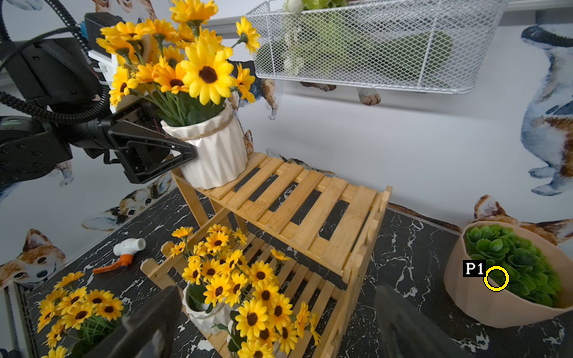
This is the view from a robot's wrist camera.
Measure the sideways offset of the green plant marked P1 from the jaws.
right: 32.7 cm
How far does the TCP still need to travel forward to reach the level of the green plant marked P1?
14.9 cm
